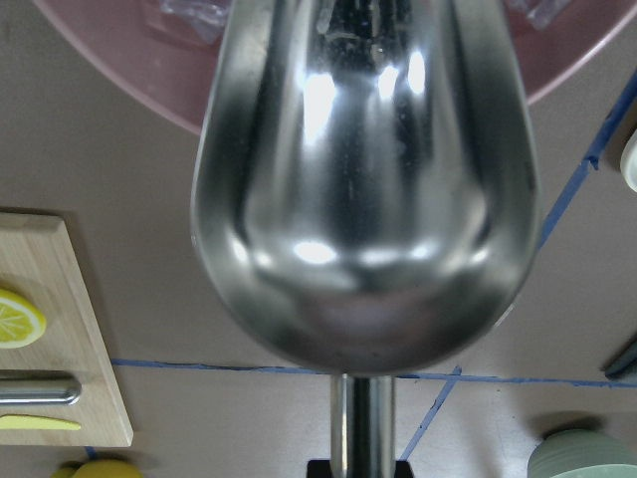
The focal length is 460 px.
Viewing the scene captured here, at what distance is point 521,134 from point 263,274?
0.07 meters

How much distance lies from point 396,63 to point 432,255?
39 mm

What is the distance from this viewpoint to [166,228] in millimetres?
324

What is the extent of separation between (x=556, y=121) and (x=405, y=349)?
0.23 m

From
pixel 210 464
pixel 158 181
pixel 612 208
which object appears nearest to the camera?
pixel 158 181

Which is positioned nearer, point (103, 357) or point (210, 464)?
point (103, 357)

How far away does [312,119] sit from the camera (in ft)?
0.30

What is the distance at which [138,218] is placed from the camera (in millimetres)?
316

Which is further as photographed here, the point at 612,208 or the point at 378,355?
the point at 612,208

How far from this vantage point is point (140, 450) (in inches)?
22.31

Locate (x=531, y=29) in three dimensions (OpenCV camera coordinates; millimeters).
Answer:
(75, -73, 161)

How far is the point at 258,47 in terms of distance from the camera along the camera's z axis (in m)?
0.09

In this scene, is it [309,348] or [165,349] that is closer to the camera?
[309,348]

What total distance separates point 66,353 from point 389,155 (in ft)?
1.31

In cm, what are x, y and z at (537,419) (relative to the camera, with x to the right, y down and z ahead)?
(25.8, 21.6, 54.3)

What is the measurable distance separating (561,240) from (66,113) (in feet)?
1.13

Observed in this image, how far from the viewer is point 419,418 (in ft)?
1.75

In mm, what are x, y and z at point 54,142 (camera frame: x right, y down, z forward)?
(-159, -57, 275)

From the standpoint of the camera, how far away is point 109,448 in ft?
1.84

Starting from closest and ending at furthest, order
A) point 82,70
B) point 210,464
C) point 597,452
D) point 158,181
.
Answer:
point 82,70, point 158,181, point 597,452, point 210,464

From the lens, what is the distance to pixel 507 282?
0.10m

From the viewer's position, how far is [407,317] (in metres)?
0.10

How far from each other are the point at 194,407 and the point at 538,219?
0.47 meters
